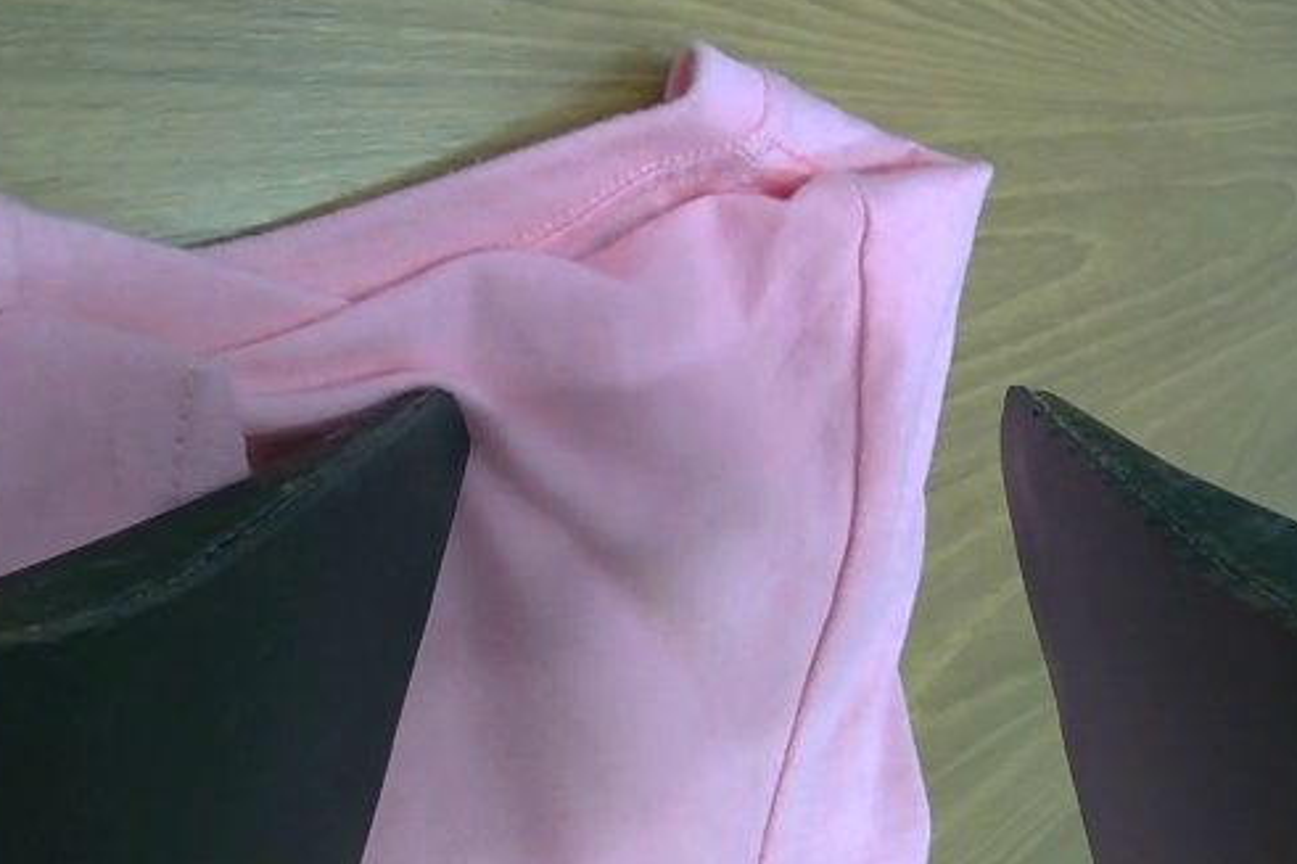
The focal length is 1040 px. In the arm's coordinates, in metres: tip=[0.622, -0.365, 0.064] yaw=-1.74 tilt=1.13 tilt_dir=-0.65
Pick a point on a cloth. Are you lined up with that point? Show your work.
Cloth: at (685, 307)
Where the gripper would land if it went straight down: (647, 402)
Error right in the picture ≈ 0.007 m
Error up in the picture ≈ 0.015 m
Picture right, in the arm's axes = (cos(yaw), sin(yaw)) = (cos(-1.74), sin(-1.74)) = (-0.168, -0.986)
Picture up, in the arm's axes = (-sin(yaw), cos(yaw)) = (0.986, -0.168)
Move = error right * picture right + error up * picture up = 0.007 * (-0.168, -0.986) + 0.015 * (0.986, -0.168) = (0.014, -0.009) m
New position = tip + move = (0.622, -0.365) + (0.014, -0.009) = (0.636, -0.374) m
Distance to move = sqrt(0.014^2 + (-0.009)^2) = 0.017 m
Lined up (within 0.02 m)? 0.017 < 0.02, so yes
